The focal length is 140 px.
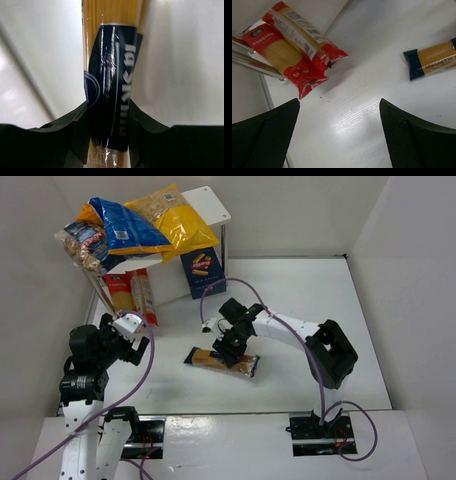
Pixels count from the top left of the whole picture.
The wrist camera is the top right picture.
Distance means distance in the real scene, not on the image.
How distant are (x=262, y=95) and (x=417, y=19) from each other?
0.552 m

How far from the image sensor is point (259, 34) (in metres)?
0.381

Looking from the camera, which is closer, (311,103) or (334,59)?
(334,59)

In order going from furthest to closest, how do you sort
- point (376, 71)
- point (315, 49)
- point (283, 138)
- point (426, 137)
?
point (376, 71) → point (315, 49) → point (283, 138) → point (426, 137)

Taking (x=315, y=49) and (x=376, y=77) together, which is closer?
(x=315, y=49)

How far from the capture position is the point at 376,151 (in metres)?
0.325

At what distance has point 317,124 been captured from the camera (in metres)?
0.384

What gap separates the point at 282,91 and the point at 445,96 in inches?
17.75

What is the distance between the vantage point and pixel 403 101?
12.99 inches

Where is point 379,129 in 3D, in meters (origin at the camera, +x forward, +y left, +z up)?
(0.332, -0.087, -0.108)

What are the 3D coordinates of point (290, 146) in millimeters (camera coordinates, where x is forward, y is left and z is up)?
(396, 154, -178)

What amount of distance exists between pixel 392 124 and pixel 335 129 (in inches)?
10.93

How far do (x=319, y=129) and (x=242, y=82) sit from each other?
0.328m

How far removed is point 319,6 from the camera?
1.261 feet

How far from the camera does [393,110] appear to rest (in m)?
0.108

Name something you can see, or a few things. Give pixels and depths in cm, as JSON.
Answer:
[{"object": "red spaghetti packs", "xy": [296, 43], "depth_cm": 34.0}]

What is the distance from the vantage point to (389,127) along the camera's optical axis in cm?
11.7

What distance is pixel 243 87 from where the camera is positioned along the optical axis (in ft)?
1.525
